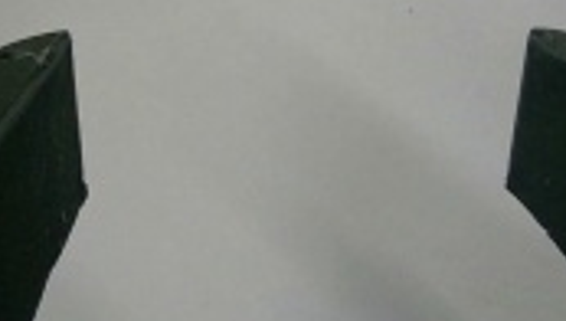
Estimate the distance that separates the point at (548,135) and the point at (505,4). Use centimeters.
About 10.0 cm.
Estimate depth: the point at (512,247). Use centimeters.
About 16.1 cm.
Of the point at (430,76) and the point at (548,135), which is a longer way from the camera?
The point at (430,76).
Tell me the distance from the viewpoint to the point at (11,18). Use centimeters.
About 22.8 cm.
